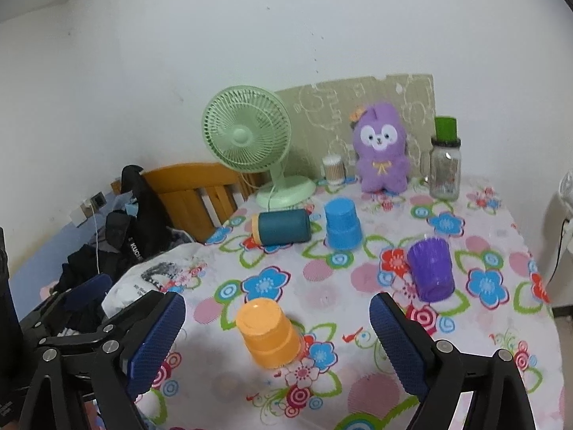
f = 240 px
[request] Check whether the width of the teal cup at x=281, y=227 is under 200 mm.
[reply] Yes
[request] Please report the distance between the lens and the orange cup at x=269, y=335. Roughly is fine.
[reply] 242 mm
[request] How far from the camera would you say the teal cup at x=281, y=227 is? Roughly is fine.
[reply] 474 mm
[request] Estimate the camera's range to the purple cup at x=432, y=269. Roughly is fine.
[reply] 272 mm
